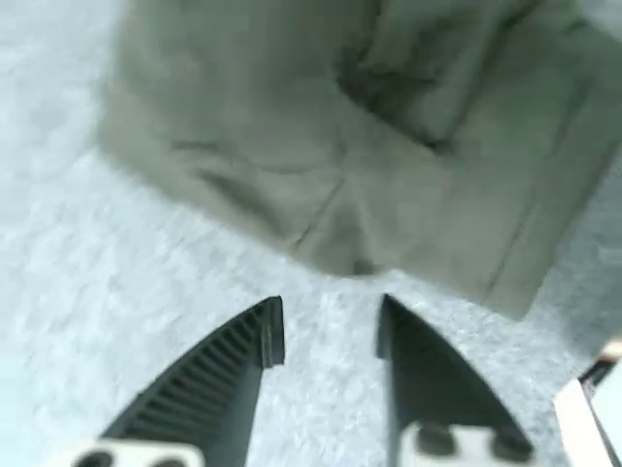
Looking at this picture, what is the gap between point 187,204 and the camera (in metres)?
0.24

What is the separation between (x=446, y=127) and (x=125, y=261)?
0.19 metres

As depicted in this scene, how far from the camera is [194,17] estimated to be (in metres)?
0.20

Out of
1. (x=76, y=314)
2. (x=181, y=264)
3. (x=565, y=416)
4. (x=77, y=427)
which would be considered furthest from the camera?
(x=77, y=427)

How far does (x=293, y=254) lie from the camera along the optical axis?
0.23 m

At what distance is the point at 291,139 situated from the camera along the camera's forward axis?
0.682 ft

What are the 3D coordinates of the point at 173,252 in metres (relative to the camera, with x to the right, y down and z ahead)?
(-0.077, 0.010, 0.248)

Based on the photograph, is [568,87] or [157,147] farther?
[157,147]

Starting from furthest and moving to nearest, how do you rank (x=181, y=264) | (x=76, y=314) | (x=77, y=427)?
(x=77, y=427) > (x=76, y=314) > (x=181, y=264)

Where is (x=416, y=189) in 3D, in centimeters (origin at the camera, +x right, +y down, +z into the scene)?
(4.9, -2.1, 20.1)

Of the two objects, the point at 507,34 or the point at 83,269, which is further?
the point at 83,269

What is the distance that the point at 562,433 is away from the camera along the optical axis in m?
0.21

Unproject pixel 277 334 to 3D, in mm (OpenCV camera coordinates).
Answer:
(-9, 29, 126)

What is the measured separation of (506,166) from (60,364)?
0.30 m

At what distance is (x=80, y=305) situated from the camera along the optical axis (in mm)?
281

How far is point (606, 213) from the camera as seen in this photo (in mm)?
182

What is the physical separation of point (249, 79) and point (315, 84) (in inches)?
1.22

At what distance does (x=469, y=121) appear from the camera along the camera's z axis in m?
0.19

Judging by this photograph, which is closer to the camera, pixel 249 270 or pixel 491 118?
pixel 491 118

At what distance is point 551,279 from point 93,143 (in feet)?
0.79

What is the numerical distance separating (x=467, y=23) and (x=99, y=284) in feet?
0.80

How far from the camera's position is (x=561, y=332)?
199 mm

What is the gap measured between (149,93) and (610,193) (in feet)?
0.70
